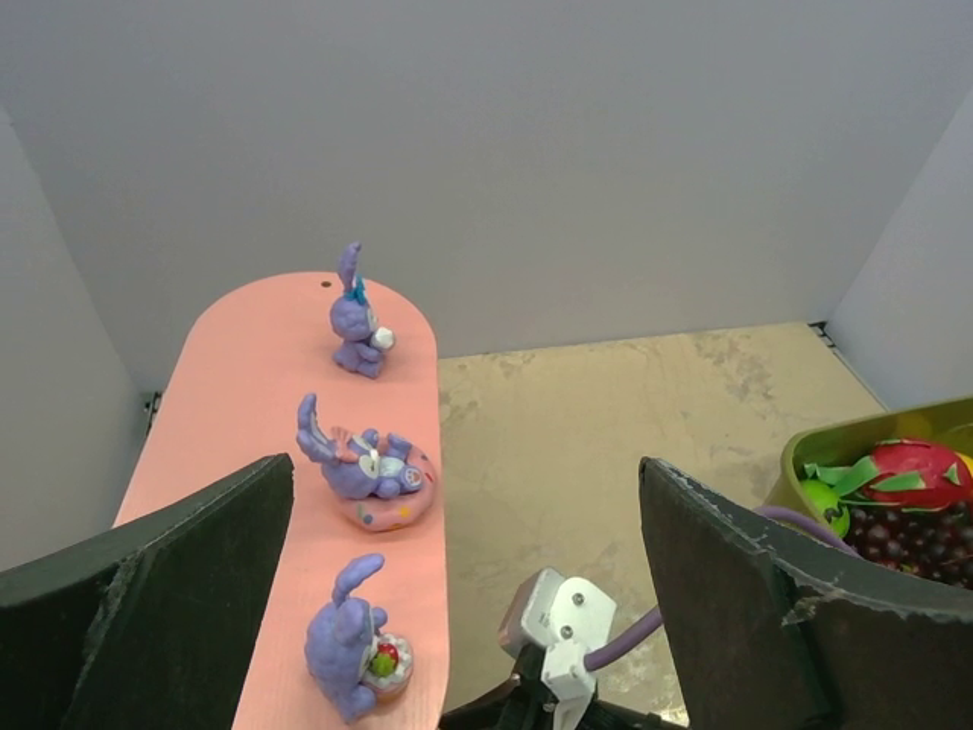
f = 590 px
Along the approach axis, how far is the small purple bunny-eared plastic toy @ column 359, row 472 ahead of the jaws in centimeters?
The axial distance from the jaws to the small purple bunny-eared plastic toy @ column 359, row 472 is 8.8 cm.
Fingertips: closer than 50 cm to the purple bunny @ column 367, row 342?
Yes.
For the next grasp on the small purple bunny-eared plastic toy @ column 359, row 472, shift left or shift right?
In the photo, the small purple bunny-eared plastic toy @ column 359, row 472 is found to the left of the gripper.
